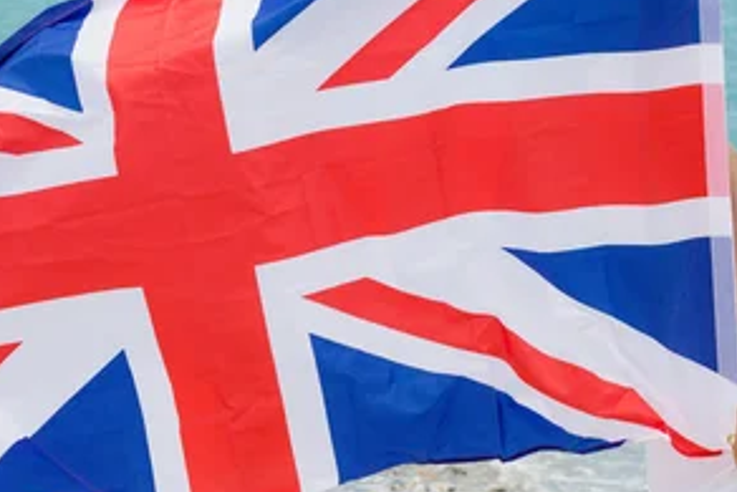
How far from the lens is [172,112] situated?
3.65 m

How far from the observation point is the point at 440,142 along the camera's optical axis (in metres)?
3.60

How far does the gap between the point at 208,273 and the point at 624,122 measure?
0.88m

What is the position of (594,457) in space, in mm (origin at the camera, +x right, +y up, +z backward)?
(1257, -1180, -10052)

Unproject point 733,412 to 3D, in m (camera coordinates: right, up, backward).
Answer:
(0.65, -0.30, -3.22)

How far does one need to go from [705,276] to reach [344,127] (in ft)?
2.59

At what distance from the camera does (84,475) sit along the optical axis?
361 cm

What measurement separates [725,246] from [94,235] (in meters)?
1.25

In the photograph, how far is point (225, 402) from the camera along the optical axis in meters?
3.62

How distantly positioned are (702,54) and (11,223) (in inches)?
55.5

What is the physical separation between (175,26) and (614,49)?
899mm

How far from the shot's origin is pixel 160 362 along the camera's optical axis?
3.62m

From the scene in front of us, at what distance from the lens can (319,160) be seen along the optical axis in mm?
3624

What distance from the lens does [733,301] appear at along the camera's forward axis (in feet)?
10.6

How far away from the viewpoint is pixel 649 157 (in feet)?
11.5

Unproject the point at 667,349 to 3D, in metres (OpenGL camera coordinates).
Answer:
(0.57, -0.20, -3.41)

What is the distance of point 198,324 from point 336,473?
1.33 feet

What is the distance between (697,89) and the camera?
11.4 ft
